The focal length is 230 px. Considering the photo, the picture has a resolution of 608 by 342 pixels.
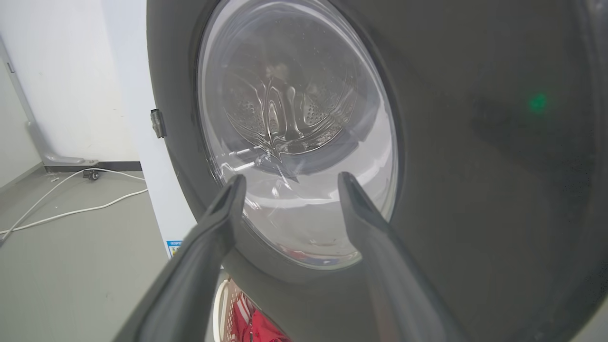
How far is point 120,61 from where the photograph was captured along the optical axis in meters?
0.359

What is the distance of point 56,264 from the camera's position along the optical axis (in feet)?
2.091

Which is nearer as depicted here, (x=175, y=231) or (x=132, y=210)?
(x=175, y=231)

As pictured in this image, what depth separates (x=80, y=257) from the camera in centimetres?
66.3

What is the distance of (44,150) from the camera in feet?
3.095

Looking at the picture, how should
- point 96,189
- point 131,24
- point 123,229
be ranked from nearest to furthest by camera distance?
point 131,24 < point 123,229 < point 96,189

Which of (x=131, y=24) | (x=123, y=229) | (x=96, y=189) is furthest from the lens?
(x=96, y=189)

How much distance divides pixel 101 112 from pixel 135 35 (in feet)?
2.657

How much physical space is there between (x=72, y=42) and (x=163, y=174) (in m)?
0.779

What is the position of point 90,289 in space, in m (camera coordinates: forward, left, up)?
(0.585, 0.558, -0.325)

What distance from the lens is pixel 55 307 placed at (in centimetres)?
53.4

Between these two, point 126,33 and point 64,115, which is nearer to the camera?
point 126,33

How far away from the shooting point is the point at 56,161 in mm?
963

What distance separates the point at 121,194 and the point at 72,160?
313mm

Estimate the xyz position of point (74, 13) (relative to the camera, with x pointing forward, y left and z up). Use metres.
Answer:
(0.747, 0.781, 0.525)

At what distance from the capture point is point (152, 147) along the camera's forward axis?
1.425 ft

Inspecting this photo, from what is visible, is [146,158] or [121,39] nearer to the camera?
[121,39]

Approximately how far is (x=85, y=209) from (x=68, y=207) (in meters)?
0.069

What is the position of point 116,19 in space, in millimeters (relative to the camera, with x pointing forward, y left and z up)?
(332, 277, 218)

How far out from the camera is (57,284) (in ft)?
1.925

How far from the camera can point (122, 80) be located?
37.4cm

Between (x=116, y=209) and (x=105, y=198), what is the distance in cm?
10.2

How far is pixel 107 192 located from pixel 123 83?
2.608 feet
